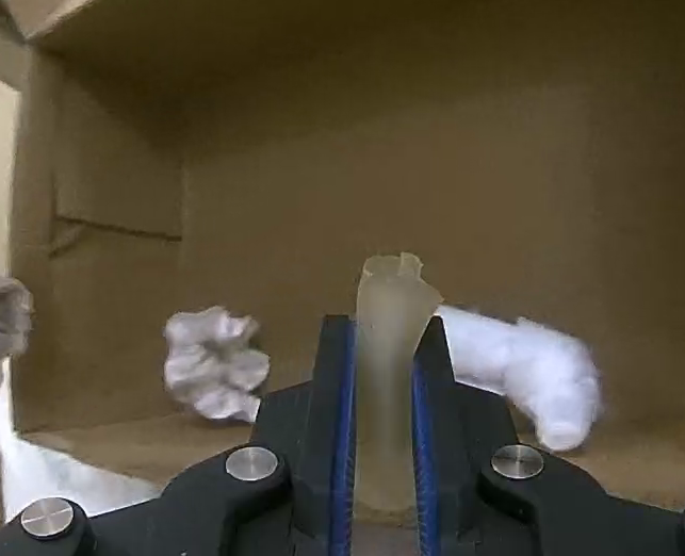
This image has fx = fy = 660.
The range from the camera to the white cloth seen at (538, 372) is 20.9 cm.
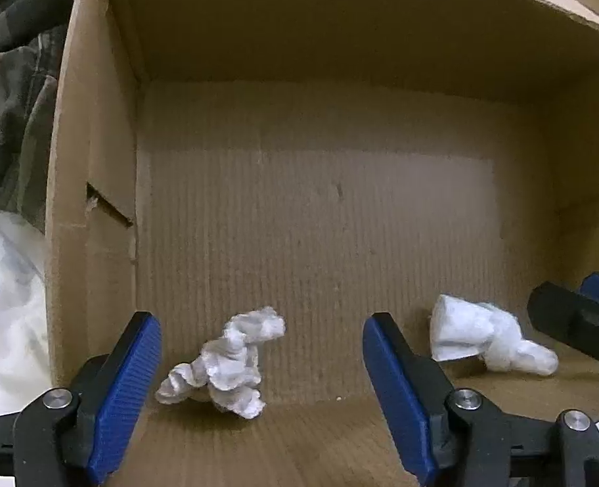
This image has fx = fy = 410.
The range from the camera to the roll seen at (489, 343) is 19.8 cm.
